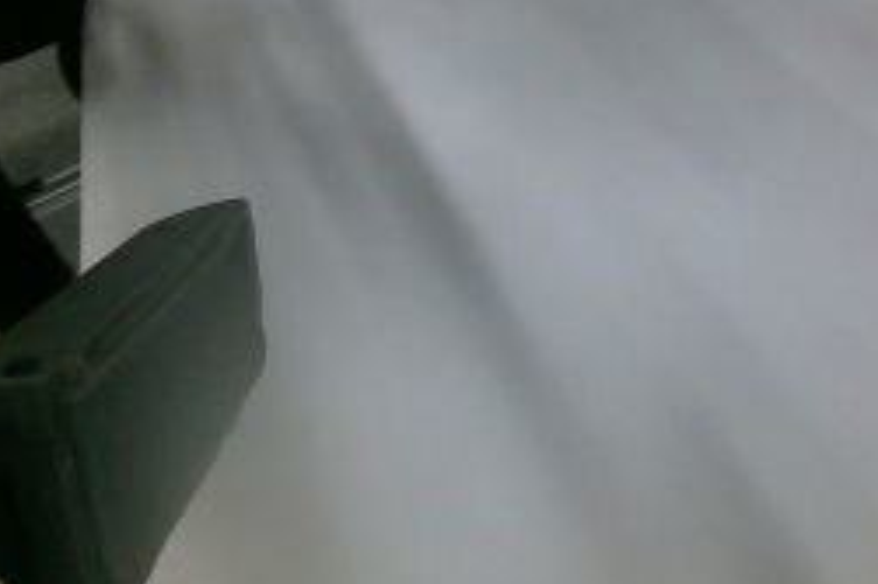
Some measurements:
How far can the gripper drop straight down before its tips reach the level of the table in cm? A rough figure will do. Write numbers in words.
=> Nine centimetres.
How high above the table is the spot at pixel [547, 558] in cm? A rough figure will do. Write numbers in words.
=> Zero centimetres.
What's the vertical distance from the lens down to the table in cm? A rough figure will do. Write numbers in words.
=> Eighteen centimetres.
